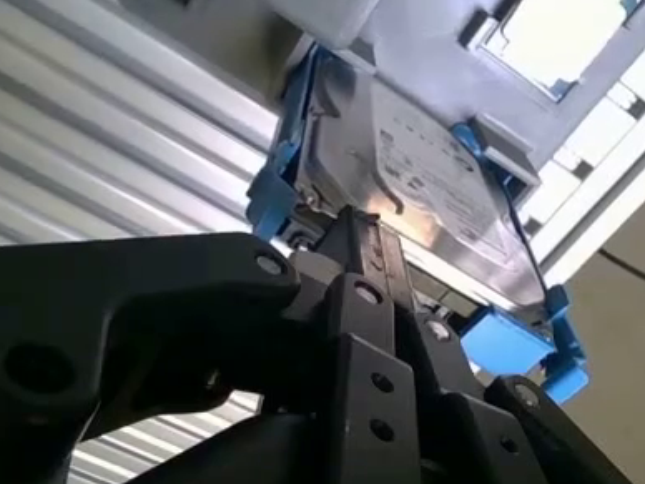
Operator: Can you estimate how far pixel column 130, row 143 is from pixel column 443, row 258? In inches, please. Reply in plain English.
Robot: Looks like 7.9 in.
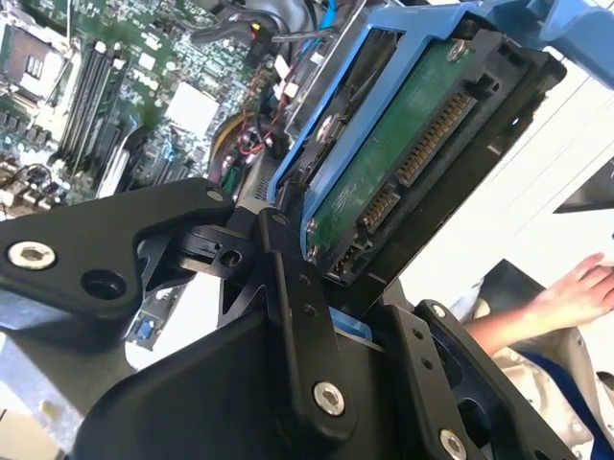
Operator: Can you estimate how far pixel column 290, row 219 is from pixel column 267, row 227? In inches, please. Reply in plain English.
Robot: Looks like 0.5 in.
